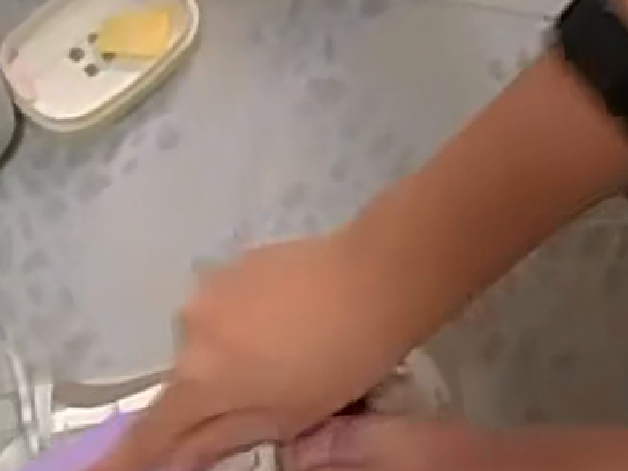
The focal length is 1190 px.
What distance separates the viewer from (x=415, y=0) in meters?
0.715

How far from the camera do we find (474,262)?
0.393 metres

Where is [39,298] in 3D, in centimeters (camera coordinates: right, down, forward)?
(-15.5, 3.5, 66.5)

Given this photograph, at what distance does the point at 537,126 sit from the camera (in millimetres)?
386

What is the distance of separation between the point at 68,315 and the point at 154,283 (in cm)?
5.2

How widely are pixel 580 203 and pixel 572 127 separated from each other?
0.024m

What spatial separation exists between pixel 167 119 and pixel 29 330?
144 millimetres

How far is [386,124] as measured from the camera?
69.1cm

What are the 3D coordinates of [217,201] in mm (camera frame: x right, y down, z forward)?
(-55, -19, 677)

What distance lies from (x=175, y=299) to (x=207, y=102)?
0.389 ft

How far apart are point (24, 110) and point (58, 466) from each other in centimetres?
26.6

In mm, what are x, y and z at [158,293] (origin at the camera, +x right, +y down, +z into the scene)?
(-87, 32, 665)

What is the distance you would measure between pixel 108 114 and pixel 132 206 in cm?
5.6

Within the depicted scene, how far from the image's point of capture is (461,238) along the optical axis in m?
0.391

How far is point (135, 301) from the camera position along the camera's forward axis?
0.665 m

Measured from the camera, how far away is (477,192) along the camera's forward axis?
0.389 meters

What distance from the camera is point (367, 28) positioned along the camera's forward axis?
0.710 meters

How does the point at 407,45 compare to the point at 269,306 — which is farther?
the point at 407,45

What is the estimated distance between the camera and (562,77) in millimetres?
386
